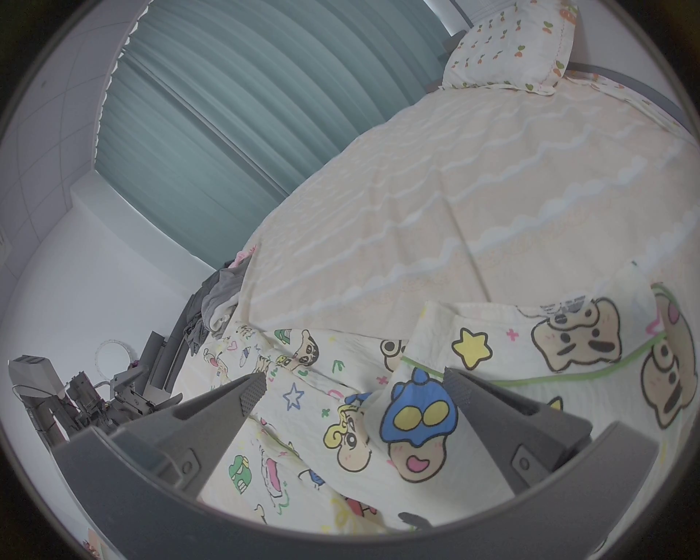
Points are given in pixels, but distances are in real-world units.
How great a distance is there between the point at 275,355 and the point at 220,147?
1773 millimetres

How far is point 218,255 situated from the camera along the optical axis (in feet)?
6.792

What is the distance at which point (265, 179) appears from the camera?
4.525 ft

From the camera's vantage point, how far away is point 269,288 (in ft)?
1.271

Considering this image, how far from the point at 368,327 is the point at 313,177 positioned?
3.608 feet

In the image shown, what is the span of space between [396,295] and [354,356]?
6.2cm

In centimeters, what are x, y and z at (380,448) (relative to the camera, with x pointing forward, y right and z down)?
(7.5, 1.5, 8.5)

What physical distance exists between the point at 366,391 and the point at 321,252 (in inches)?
9.25

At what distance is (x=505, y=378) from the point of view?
0.069 m

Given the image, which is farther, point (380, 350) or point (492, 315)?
point (380, 350)

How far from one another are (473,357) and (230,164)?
187.0 centimetres

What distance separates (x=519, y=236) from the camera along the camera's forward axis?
113 millimetres

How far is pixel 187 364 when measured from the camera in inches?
25.20

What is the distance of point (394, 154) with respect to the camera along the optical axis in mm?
386

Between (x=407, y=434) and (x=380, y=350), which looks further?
(x=380, y=350)

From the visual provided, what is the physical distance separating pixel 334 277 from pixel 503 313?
0.184 meters

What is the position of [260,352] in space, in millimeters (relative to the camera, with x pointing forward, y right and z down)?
(228, -119, 95)

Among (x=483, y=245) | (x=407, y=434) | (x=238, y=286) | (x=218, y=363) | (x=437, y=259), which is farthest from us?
(x=238, y=286)

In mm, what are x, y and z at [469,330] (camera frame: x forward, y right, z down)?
(94, 67, 28)

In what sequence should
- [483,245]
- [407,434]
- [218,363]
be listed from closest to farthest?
[407,434] < [483,245] < [218,363]

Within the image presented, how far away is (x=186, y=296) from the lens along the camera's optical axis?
1.919 m

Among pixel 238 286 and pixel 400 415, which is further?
pixel 238 286

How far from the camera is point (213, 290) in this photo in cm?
52.6
